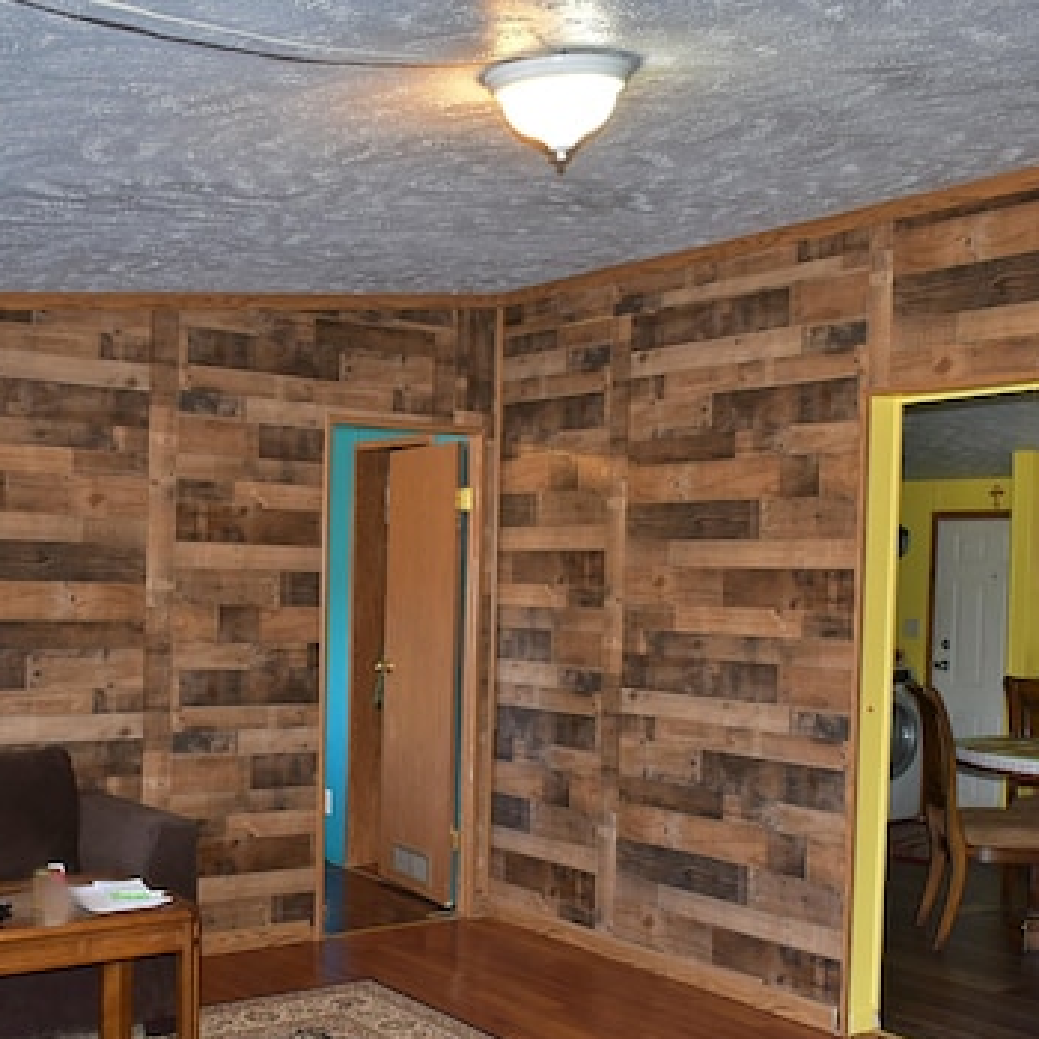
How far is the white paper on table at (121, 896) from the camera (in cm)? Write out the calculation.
Opposite edges: (73, 899), (169, 894)
True span ≈ 25.5 cm
Span in the image = sqrt((169 - 73)^2 + (899 - 894)^2) = 96 px
Focal length ≈ 1500 px
Depth = focal length * true span / span in the image = 1500 * 25.5 / 96 = 398.4 cm
